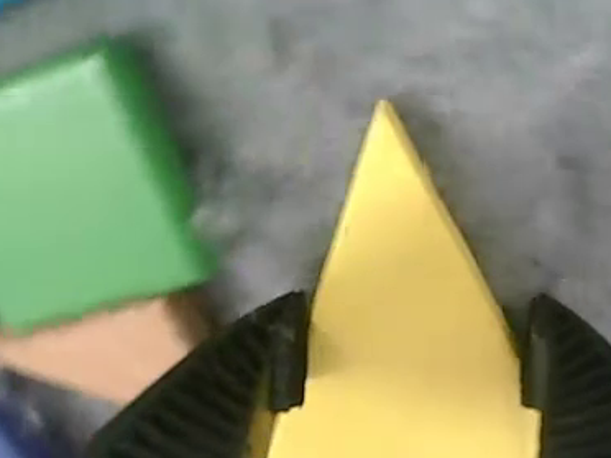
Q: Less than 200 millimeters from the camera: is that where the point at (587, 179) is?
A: yes
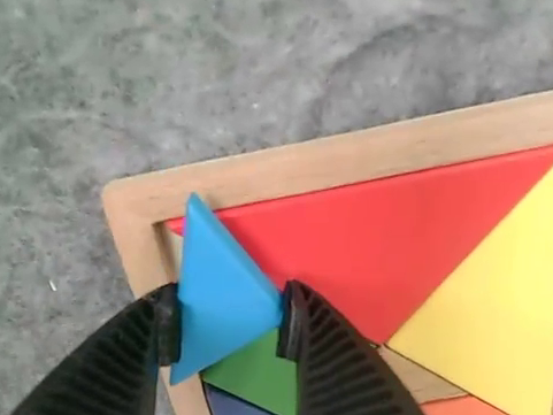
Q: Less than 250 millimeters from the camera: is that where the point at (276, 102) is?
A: yes
